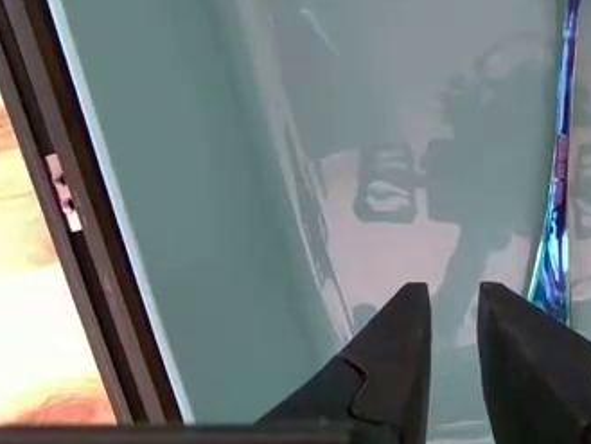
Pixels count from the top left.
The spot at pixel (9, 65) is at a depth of 21.2 cm.
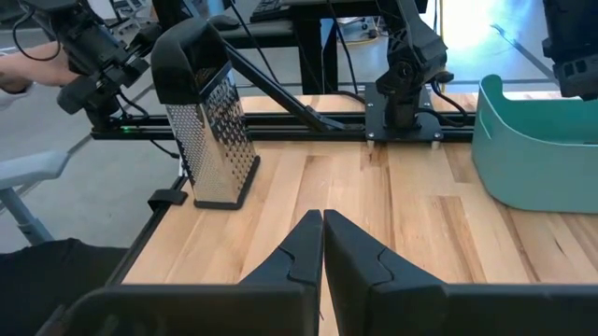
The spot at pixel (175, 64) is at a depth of 32.6 cm.
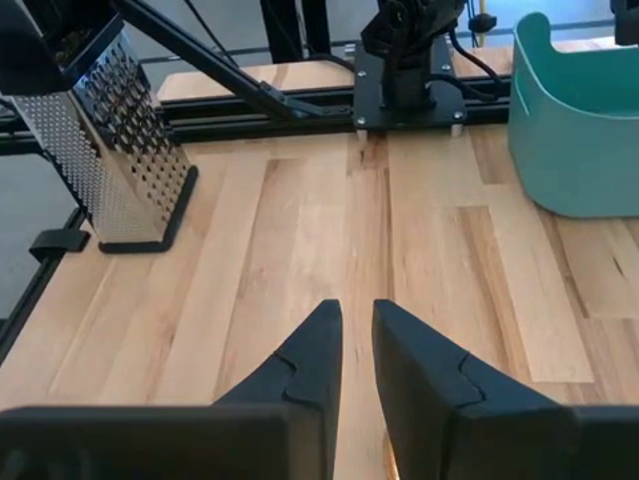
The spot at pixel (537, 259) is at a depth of 36.8 cm.
